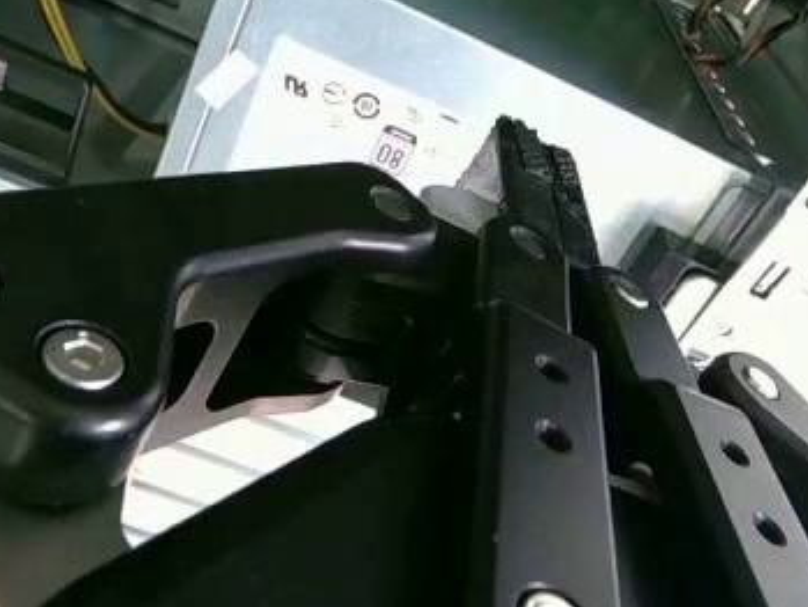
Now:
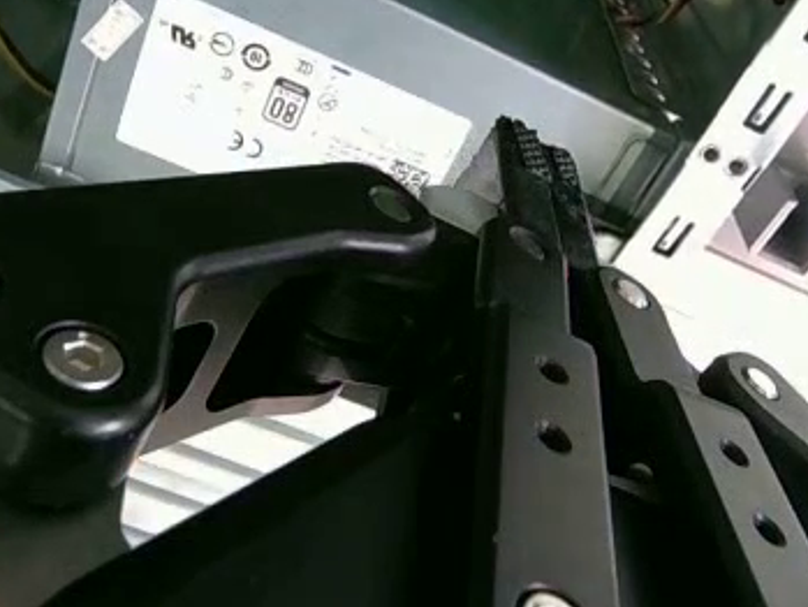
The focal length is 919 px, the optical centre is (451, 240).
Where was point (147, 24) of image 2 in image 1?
[260, 73]
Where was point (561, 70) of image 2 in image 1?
[661, 118]
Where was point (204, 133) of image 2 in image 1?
hidden
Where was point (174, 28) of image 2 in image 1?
[288, 78]
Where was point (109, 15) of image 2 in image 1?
[225, 64]
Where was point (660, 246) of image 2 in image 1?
[756, 289]
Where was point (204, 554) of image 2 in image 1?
on the gripper
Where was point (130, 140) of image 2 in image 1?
hidden
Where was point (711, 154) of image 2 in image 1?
out of view
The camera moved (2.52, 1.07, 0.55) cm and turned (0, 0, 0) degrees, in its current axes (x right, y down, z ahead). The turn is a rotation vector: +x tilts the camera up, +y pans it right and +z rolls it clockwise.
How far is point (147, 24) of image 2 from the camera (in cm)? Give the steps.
In image 1: (260, 73)
Lens distortion: small
Corrected for the turn = (260, 73) rotated by (0, 0, 0) degrees = (260, 73)
Disparity in x = 260 - 147 = 113 px
Pixels from centre = 260 - 451 = -191 px
Depth = (focal length · move right - pixels from centre · move ahead) / disparity = (919 · 2.52 - (-191) · 0.55) / 113 = (2315.88 - (-105.05)) / 113 = 2420.93 / 113 = 21.4 cm
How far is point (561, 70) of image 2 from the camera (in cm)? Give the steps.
In image 1: (661, 118)
Lens distortion: small
Corrected for the turn = (661, 118) rotated by (0, 0, 0) degrees = (661, 118)
Disparity in x = 661 - 561 = 100 px
Pixels from centre = 661 - 451 = 210 px
Depth = (focal length · move right - pixels from centre · move ahead) / disparity = (919 · 2.52 - 210 · 0.55) / 100 = (2315.88 - 115.5) / 100 = 2200.38 / 100 = 22.0 cm
